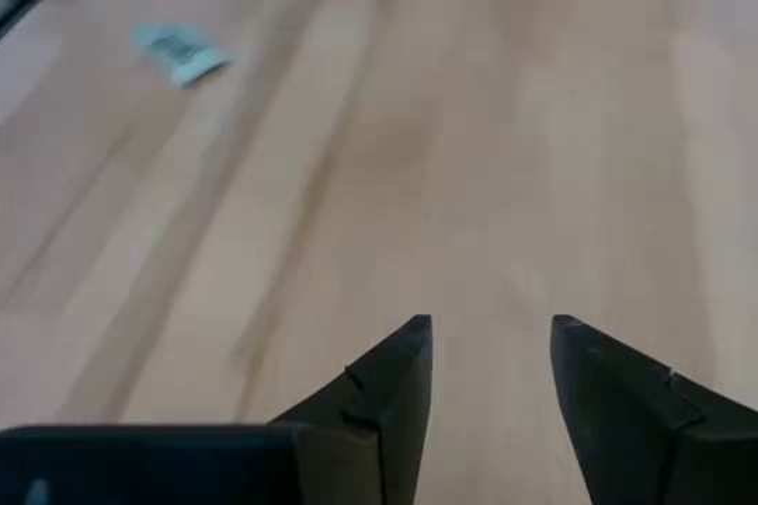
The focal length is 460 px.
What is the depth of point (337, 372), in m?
0.18
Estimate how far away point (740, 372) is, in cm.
18.6
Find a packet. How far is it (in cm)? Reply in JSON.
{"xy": [180, 52], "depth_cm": 27.5}
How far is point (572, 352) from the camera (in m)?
0.09
